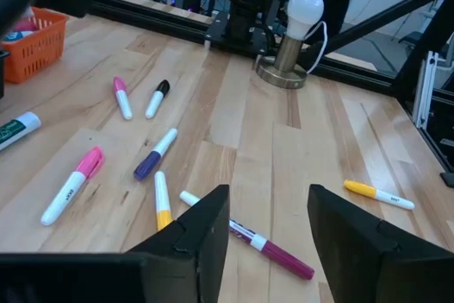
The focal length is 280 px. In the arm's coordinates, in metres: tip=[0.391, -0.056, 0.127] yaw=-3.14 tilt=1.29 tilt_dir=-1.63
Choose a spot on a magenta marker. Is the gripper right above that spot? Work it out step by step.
Magenta marker: at (264, 246)
Where the gripper would land: below the picture
Gap right in the picture ≈ 0.031 m
Gap up in the picture ≈ 0.066 m
Picture right, in the arm's axes = (cos(yaw), sin(yaw)) = (cos(-3.14), sin(-3.14)) = (-1.000, -0.002)
Picture up, in the arm's axes = (-sin(yaw), cos(yaw)) = (0.002, -1.000)
Move = gap right · picture right + gap up · picture up = 0.031 · (-1.000, -0.002) + 0.066 · (0.002, -1.000) = (-0.031, -0.066) m
New position = tip + move = (0.391, -0.056) + (-0.031, -0.066) = (0.360, -0.122) m
Distance to move = √((-0.031)² + (-0.066)²) = 0.073 m
Lined up (within 0.02 m)? 0.073 ≥ 0.02, so no
